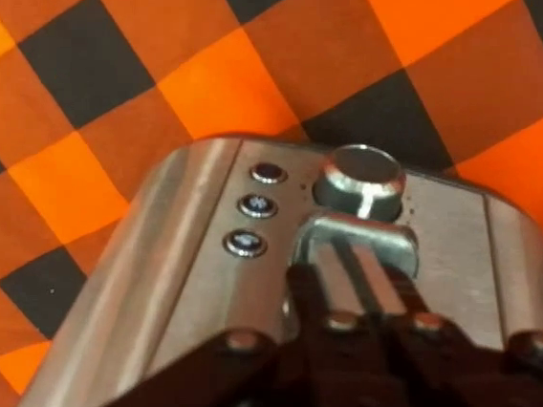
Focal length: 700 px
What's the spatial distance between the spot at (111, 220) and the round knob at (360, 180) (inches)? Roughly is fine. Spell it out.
five inches
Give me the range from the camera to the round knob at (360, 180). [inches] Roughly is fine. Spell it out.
eight inches
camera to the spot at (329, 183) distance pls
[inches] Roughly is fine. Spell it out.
eight inches
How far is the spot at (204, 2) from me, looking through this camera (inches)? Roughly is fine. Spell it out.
nine inches
